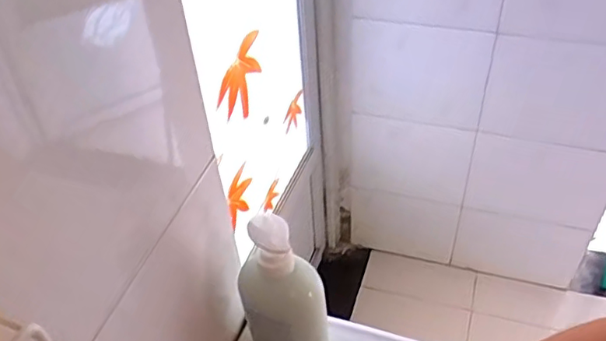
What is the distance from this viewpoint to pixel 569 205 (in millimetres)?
1346

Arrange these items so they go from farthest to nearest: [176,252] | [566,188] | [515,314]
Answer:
[515,314], [566,188], [176,252]

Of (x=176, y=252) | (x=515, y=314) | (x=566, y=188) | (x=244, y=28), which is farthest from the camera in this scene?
(x=515, y=314)

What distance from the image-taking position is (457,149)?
1333 millimetres

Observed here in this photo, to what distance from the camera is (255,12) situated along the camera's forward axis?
3.512ft

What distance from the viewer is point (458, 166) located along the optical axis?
54.02 inches

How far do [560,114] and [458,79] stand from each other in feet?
0.798

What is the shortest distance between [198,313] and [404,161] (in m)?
0.936

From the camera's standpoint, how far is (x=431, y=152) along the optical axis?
1.365 metres

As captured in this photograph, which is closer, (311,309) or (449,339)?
(311,309)

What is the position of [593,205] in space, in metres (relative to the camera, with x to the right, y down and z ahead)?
(0.696, 0.085, 1.327)

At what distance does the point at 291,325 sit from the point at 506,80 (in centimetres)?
83.7

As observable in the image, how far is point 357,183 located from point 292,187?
17.3cm

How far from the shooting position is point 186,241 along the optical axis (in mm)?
538

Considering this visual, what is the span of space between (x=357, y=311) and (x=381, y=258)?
17.5 cm

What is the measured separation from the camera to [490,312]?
1475mm

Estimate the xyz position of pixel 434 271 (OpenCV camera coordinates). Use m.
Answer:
(0.377, 0.289, 1.592)

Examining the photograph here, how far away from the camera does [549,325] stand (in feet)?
4.667

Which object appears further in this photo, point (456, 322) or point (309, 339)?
point (456, 322)

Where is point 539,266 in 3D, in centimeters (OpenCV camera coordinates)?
(64.4, 26.1, 150.3)

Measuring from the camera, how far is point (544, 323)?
142.6 centimetres

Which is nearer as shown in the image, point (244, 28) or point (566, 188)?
point (244, 28)

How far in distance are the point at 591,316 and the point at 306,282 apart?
48.81 inches
